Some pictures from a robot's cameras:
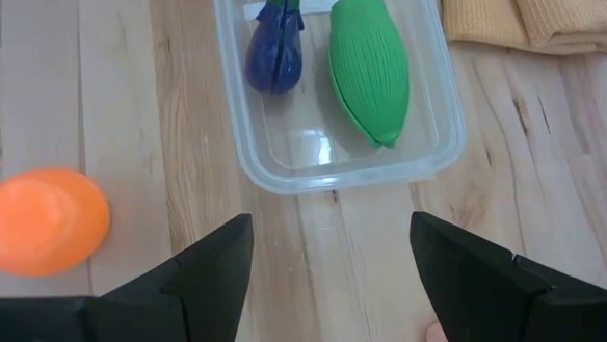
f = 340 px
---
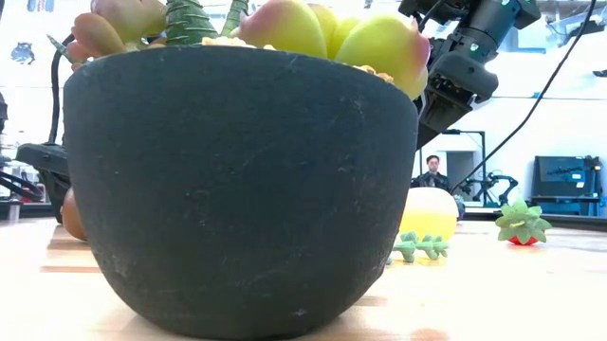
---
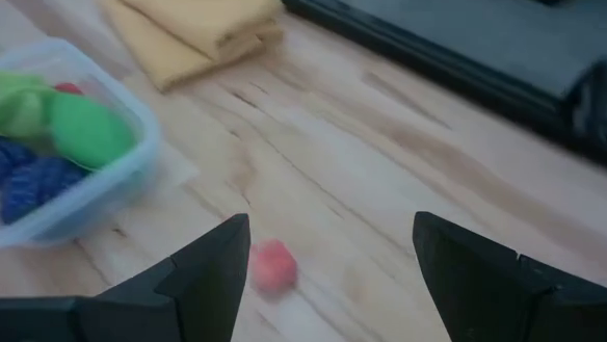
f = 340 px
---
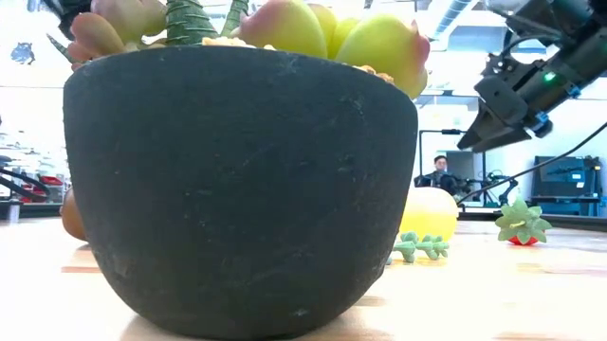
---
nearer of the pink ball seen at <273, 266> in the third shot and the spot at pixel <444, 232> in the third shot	The spot at pixel <444, 232> in the third shot.
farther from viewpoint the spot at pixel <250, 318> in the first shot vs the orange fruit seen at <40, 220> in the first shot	The spot at pixel <250, 318> in the first shot.
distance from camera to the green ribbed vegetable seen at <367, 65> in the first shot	7.5 inches.
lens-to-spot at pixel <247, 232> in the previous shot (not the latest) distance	3.9 inches.
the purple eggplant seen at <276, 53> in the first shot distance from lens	7.5 inches.
